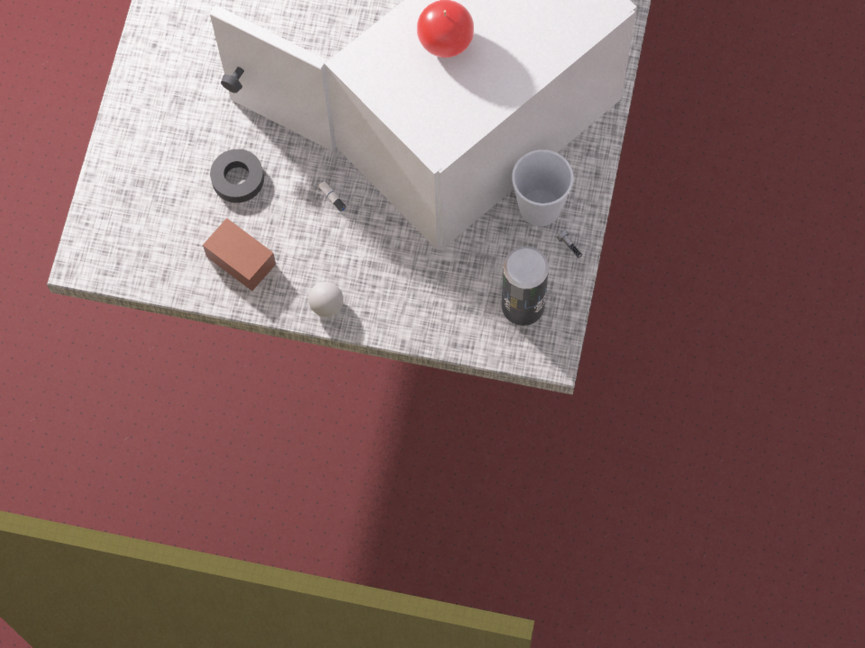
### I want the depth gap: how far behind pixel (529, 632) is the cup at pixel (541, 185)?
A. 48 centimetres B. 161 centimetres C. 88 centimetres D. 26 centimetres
A

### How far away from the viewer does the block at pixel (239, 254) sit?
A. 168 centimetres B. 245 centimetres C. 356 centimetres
B

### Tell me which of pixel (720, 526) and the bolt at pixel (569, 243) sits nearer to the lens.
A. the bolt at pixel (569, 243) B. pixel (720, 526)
A

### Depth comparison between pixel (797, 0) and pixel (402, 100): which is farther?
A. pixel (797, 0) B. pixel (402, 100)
A

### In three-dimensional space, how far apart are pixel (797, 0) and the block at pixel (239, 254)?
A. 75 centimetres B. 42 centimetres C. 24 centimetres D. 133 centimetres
D

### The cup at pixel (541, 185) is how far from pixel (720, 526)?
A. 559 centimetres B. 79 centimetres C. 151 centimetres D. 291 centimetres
B

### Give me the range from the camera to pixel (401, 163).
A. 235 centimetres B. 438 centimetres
A

